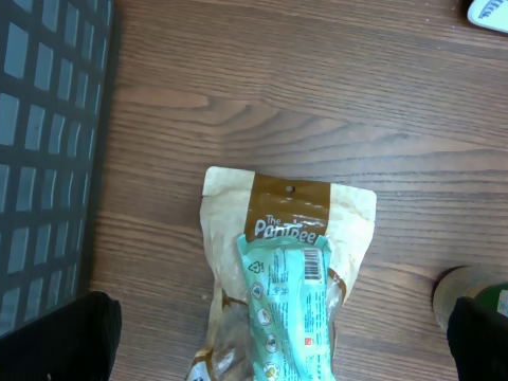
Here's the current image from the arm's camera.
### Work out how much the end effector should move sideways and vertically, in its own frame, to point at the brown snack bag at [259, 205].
left by 1.7 centimetres and down by 6.8 centimetres

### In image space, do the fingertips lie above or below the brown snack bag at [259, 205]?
below

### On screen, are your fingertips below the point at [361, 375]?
no

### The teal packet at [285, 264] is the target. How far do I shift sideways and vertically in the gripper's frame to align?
right by 0.4 centimetres and down by 9.5 centimetres

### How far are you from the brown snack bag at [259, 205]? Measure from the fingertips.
19.9 centimetres

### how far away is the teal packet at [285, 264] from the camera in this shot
26.5 centimetres

